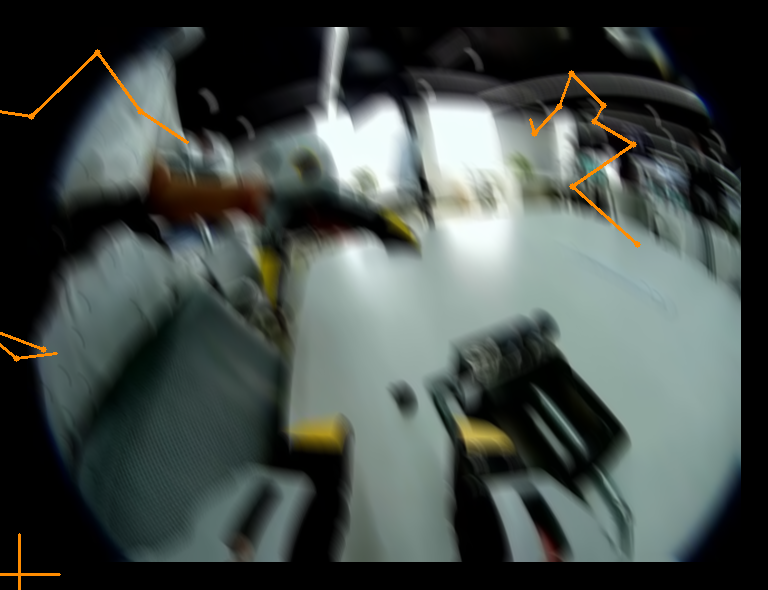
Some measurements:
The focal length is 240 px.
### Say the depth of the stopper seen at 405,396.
202 mm

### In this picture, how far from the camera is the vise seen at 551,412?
131 mm

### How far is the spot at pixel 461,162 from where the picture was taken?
3958 mm

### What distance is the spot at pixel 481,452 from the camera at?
76 mm

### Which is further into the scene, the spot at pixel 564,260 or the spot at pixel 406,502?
the spot at pixel 564,260

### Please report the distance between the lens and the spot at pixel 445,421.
181 mm

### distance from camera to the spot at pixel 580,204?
2922 mm

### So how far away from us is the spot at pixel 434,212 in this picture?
4223 mm

